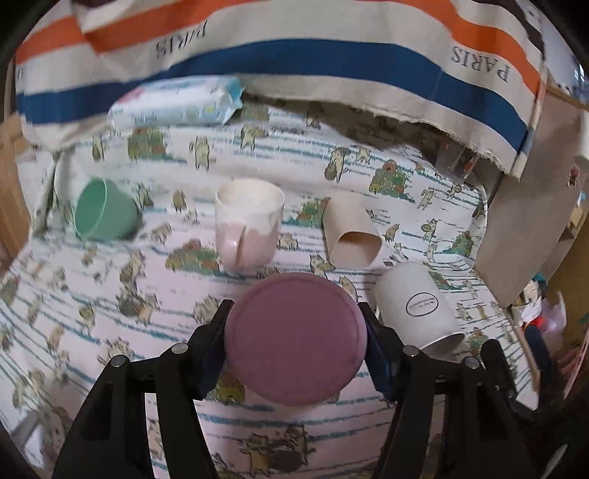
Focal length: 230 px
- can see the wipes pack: Yes.
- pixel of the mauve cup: 295,339
